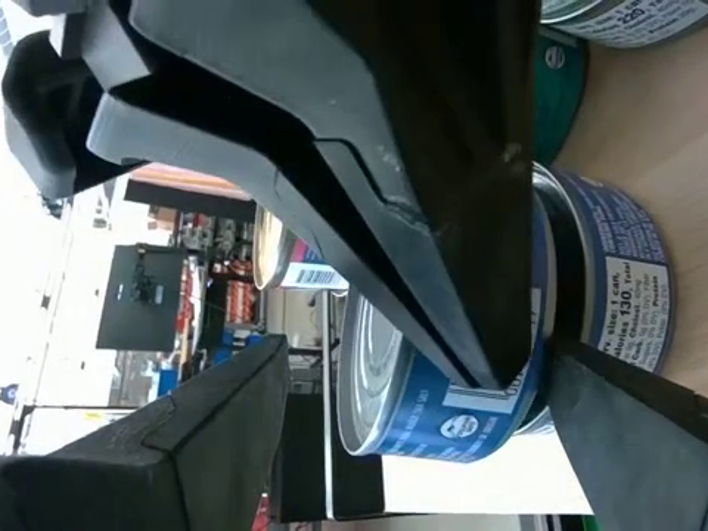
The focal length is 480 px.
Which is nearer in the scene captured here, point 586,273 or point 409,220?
point 409,220

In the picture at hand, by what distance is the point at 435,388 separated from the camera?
0.104 m

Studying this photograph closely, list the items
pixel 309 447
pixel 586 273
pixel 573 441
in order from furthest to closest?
1. pixel 309 447
2. pixel 586 273
3. pixel 573 441

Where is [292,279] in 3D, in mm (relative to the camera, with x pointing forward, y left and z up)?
(223, 28, -7)

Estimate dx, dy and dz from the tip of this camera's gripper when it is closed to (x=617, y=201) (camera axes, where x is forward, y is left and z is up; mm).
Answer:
(19, -58, 38)

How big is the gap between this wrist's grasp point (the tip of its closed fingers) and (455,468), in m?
0.127

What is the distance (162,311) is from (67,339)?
1663mm

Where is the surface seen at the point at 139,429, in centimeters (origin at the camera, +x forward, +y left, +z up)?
(6.4, 2.8, -2.2)

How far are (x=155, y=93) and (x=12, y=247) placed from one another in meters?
4.699

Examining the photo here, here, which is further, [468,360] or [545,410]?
[545,410]

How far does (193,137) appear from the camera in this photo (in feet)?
0.258

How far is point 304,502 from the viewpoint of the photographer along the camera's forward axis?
2250mm

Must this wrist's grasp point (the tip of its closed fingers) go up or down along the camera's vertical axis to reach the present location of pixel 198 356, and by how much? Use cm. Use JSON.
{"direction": "down", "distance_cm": 54.2}

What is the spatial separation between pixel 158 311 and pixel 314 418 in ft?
3.870

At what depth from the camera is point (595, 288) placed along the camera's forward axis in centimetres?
11.1

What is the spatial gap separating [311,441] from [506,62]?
2.473 m

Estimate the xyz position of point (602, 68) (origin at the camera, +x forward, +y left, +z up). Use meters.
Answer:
(0.154, -0.082, 0.065)

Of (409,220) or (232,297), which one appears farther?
(232,297)

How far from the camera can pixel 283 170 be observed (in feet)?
0.259

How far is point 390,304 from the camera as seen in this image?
0.282 feet

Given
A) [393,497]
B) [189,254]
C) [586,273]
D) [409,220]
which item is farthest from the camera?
[189,254]

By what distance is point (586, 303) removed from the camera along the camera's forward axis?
0.111 meters

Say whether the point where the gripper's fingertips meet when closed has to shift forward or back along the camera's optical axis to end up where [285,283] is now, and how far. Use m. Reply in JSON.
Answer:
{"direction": "forward", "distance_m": 0.116}

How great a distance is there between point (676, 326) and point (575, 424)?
0.057 metres

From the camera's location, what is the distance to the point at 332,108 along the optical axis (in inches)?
2.42

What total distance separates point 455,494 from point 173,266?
3.006m

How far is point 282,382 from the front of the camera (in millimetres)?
99
